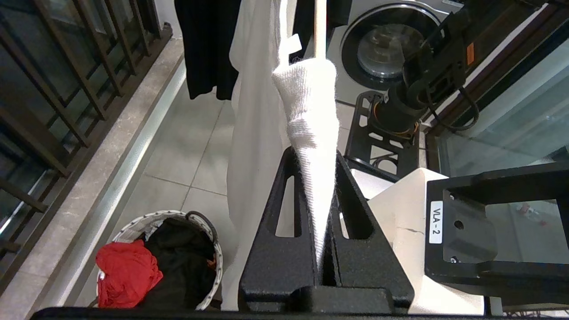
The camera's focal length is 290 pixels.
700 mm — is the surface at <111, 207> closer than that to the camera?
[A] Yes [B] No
[B] No
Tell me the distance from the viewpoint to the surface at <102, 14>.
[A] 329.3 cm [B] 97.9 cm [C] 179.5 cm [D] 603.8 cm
[B] 97.9 cm
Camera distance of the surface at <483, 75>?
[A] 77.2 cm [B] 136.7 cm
[B] 136.7 cm
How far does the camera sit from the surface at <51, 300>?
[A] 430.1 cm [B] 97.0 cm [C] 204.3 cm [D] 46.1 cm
[B] 97.0 cm
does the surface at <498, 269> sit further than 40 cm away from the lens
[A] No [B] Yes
[A] No
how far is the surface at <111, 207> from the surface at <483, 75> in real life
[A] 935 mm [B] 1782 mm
[B] 1782 mm
